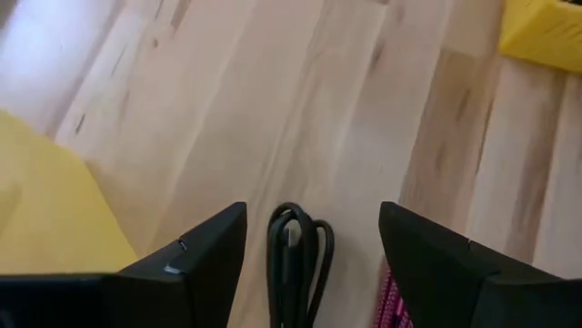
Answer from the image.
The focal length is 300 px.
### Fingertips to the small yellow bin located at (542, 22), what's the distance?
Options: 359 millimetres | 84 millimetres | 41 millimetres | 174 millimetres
174 millimetres

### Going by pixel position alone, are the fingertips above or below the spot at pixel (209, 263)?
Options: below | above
above

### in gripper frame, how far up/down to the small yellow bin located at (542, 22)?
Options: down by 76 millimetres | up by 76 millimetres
up by 76 millimetres

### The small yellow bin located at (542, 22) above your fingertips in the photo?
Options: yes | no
yes

